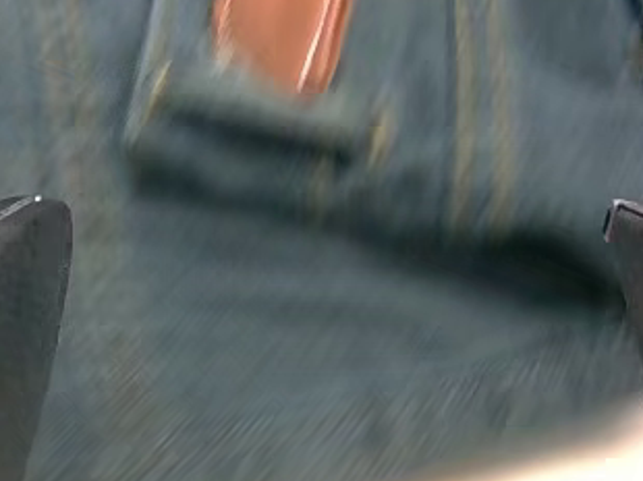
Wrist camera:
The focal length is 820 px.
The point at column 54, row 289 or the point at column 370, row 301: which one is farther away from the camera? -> The point at column 370, row 301
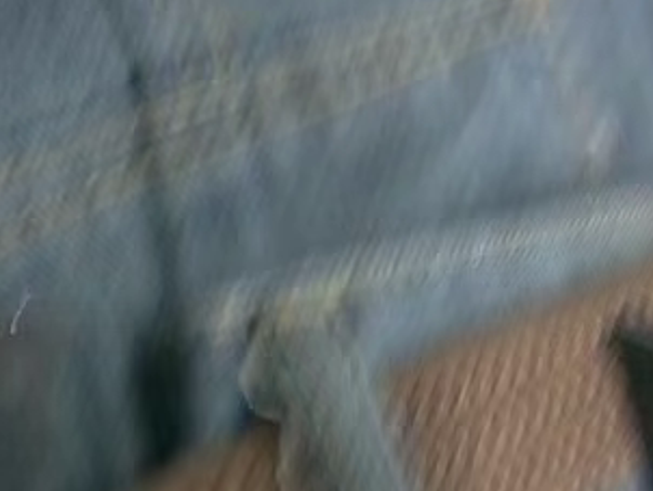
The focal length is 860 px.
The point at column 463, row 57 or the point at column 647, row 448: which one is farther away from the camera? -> The point at column 463, row 57
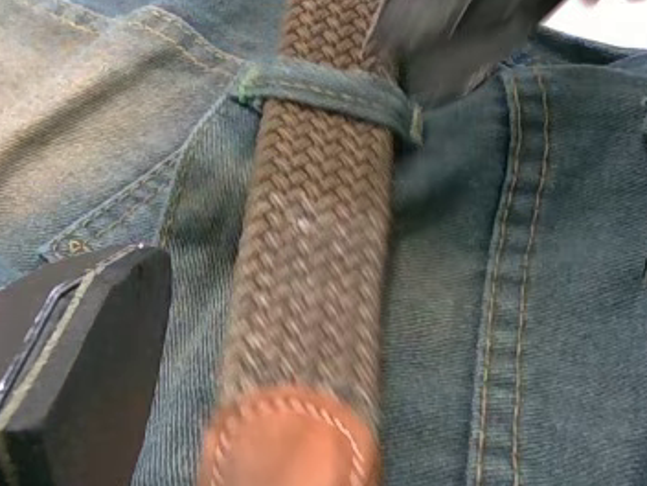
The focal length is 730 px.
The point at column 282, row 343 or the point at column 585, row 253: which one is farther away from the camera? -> The point at column 585, row 253
